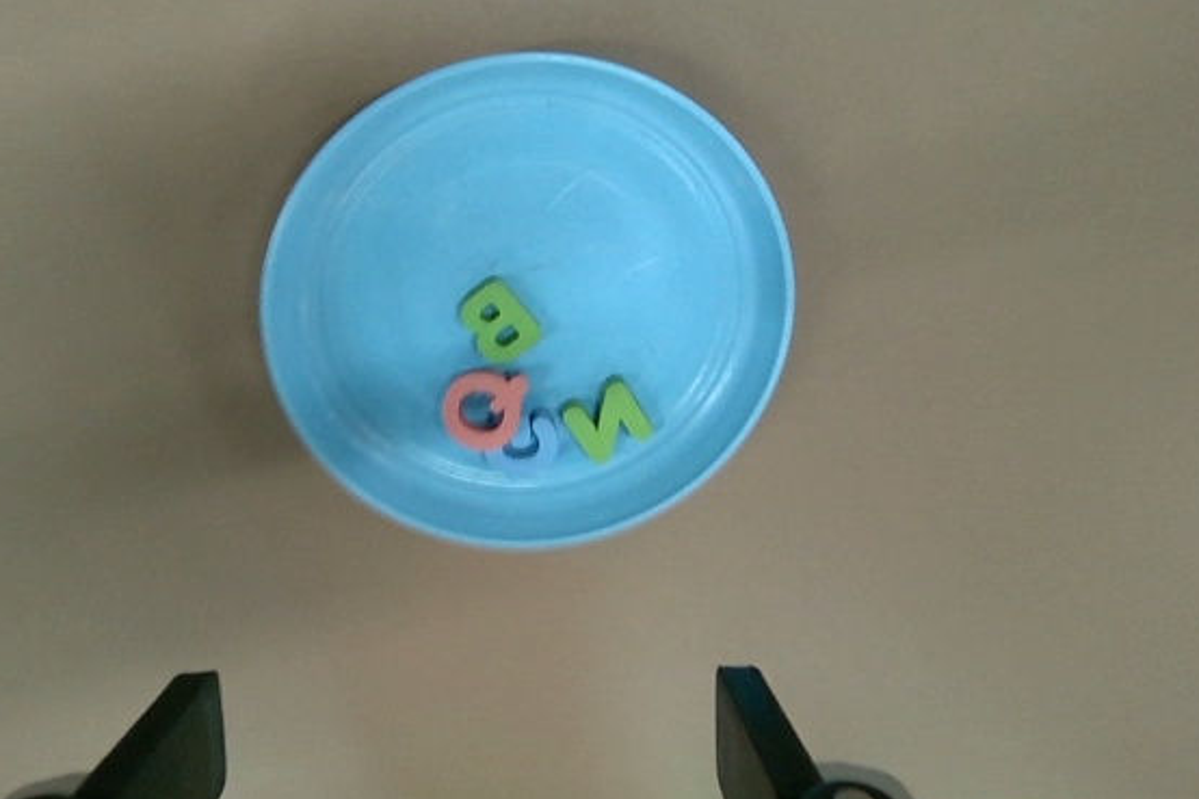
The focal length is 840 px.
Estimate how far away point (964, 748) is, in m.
0.467
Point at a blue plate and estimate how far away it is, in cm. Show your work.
Location: (555, 174)
Edges: (262, 300), (793, 300)
Size in the image = 793 - 262 = 531 px
Actual size ≈ 19.5 cm
Depth = focal length × actual size / size in the image = 840 × 19.5 / 531 = 30.8 cm
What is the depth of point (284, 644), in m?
0.404
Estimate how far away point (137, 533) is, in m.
0.370
